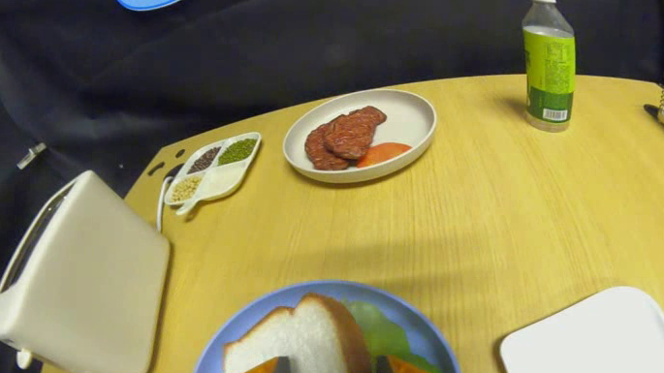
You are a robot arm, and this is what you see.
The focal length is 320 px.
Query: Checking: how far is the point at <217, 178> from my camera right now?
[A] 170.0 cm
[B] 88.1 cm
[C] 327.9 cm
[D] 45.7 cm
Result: D
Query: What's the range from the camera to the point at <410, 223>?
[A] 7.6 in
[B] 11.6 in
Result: B
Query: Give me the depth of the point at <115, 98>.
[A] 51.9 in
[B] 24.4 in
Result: B
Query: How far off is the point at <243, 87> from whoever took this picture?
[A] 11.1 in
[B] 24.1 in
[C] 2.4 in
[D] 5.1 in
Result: B
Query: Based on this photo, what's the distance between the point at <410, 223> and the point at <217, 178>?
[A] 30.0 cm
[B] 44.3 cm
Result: A
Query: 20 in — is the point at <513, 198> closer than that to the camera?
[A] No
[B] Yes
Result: B
